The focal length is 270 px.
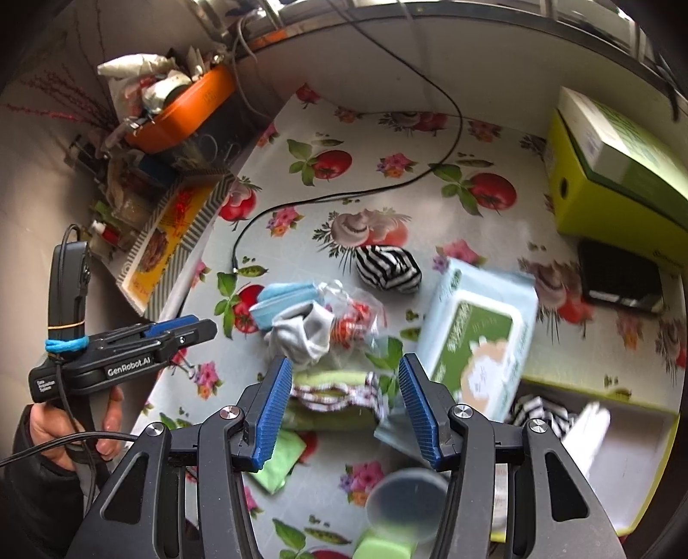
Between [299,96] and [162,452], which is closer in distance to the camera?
[162,452]

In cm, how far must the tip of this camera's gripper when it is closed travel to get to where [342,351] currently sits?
13.7

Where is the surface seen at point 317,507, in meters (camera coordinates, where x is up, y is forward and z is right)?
(-0.233, 0.215, -0.028)

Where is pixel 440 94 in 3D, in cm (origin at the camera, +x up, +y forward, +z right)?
(31.3, 31.1, 15.4)

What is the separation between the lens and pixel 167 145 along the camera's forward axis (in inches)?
15.13

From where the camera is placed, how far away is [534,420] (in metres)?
0.063

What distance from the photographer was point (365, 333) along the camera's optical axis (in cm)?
25.2

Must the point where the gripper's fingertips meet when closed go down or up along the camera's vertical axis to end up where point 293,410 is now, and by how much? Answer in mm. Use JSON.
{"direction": "down", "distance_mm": 76}

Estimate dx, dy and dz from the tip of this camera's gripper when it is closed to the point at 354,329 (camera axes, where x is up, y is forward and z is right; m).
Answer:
(0.000, 0.124, 0.009)

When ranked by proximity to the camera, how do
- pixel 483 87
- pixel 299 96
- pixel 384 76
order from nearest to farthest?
pixel 483 87 → pixel 384 76 → pixel 299 96

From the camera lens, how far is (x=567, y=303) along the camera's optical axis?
21.0cm

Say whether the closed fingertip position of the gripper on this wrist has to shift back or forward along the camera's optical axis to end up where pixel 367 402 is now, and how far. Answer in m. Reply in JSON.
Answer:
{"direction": "forward", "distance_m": 0.076}

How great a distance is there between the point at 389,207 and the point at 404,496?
1.036 ft

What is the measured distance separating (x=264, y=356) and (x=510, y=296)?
269mm

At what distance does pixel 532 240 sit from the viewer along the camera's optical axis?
0.815ft

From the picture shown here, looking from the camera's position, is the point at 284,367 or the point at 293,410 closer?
the point at 284,367

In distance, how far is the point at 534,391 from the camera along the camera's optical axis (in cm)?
17.6

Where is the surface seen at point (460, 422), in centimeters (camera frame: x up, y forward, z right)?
(-4.1, 7.0, 3.7)

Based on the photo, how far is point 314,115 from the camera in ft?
1.327

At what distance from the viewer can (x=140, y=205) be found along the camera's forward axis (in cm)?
50.4

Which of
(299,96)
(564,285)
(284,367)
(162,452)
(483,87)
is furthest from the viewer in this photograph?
(299,96)

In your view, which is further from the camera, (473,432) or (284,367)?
(284,367)

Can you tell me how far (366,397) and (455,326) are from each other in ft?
0.304

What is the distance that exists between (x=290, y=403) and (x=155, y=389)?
0.944 feet

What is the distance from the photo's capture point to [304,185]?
387mm

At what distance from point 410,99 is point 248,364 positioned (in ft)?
1.556

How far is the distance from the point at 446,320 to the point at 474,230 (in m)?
0.145
